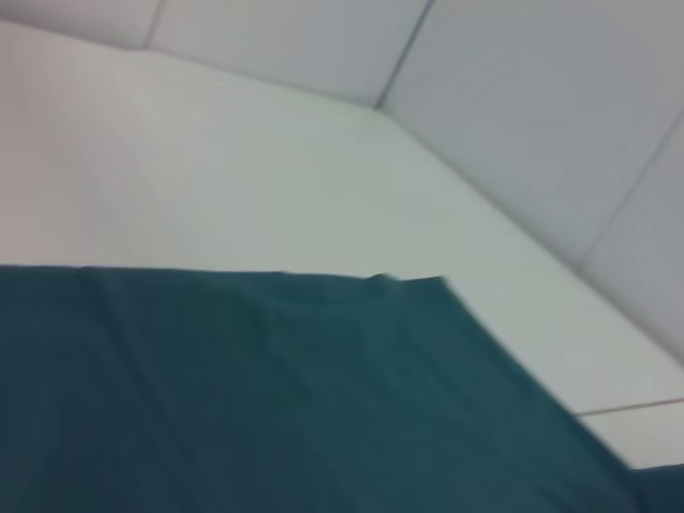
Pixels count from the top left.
Question: the depth at the spot at pixel (160, 11)?
(A) 52.0 in
(B) 36.1 in
Answer: (B) 36.1 in

Question: Can you tell how far the spot at pixel (387, 78) is from the camera?
(A) 28.4 in
(B) 10.4 in
(C) 17.2 in
(D) 46.9 in
Answer: (D) 46.9 in

Question: How far is it from the spot at pixel (387, 78) over to the spot at pixel (528, 342)?
(A) 11.3 in
(B) 42.8 in
(C) 22.0 in
Answer: (C) 22.0 in

Question: Which of the spot at pixel (679, 115) and the spot at pixel (56, 313) is at the front, depth-wise?
(A) the spot at pixel (679, 115)
(B) the spot at pixel (56, 313)
Answer: (B) the spot at pixel (56, 313)

Question: How much distance separates the camera from the spot at pixel (264, 78)?
(A) 41.6 in
(B) 80.0 in
(C) 21.7 in
Answer: (A) 41.6 in

Question: distance from camera to the spot at pixel (136, 356)?
(A) 9.5 in
(B) 18.4 in
Answer: (B) 18.4 in

